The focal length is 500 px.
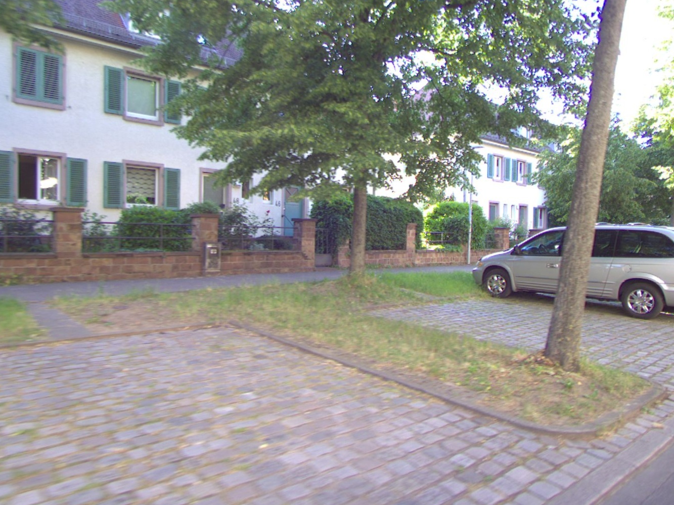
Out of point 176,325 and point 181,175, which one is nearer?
point 176,325

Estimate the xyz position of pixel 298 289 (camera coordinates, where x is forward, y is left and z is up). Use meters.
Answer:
(10.58, 0.82, -0.75)

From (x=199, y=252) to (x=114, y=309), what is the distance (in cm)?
535

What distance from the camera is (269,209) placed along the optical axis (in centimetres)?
1886

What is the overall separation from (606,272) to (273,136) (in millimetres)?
7080

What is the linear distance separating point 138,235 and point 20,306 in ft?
16.4

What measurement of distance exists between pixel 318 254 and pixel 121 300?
8.25 metres

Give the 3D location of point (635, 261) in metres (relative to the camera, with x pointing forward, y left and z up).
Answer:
(9.89, -5.69, -0.16)

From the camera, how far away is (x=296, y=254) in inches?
583

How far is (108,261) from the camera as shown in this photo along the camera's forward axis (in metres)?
11.1

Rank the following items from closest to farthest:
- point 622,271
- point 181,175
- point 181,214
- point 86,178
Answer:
point 622,271, point 181,214, point 86,178, point 181,175

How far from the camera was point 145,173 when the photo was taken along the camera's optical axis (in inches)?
628

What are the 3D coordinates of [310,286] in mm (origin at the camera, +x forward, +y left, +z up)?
(10721, 580, -698)

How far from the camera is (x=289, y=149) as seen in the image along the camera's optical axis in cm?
895

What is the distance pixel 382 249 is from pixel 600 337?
9930 mm

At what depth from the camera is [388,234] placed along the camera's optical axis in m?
17.4

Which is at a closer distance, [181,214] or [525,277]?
[525,277]

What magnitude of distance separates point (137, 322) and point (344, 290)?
448 centimetres

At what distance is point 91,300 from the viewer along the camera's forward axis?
7.78m

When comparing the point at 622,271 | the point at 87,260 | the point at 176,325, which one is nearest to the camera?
the point at 176,325

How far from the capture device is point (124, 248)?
11.7 m

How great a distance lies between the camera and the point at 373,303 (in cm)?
961

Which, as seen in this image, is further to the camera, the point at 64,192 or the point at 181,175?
the point at 181,175
